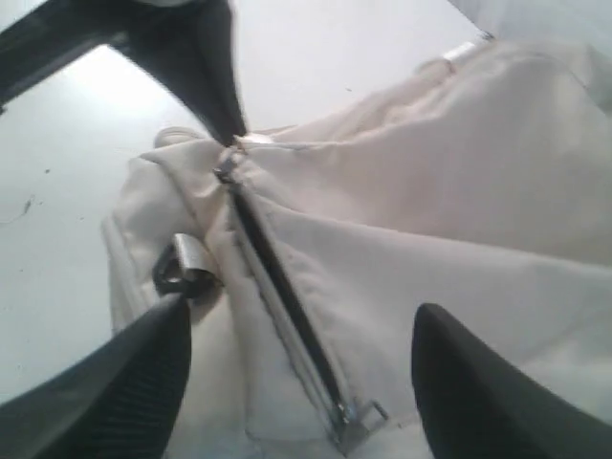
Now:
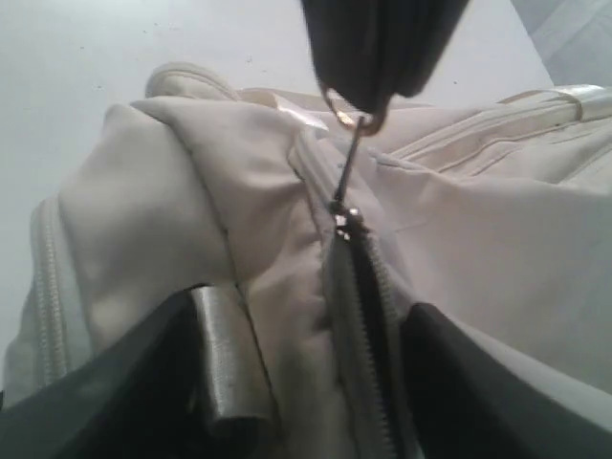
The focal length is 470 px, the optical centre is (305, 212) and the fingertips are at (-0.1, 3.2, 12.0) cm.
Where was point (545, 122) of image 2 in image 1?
[427, 84]
